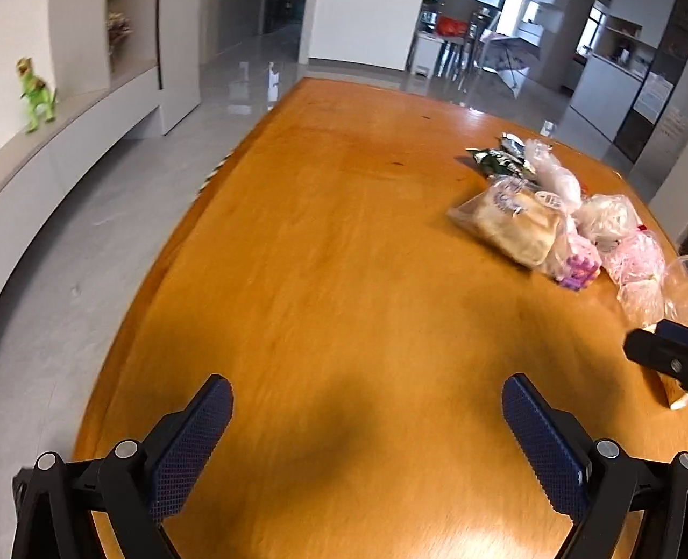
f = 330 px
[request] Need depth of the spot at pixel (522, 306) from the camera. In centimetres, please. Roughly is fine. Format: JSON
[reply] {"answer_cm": 24}
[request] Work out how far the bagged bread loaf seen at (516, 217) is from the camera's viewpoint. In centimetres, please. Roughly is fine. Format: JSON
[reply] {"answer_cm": 25}
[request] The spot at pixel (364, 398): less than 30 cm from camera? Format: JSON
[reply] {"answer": true}
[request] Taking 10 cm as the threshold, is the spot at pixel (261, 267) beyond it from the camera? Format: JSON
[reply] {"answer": true}
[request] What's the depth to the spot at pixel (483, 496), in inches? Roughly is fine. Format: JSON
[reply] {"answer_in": 6}
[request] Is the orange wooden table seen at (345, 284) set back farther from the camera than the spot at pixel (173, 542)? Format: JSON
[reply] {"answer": true}
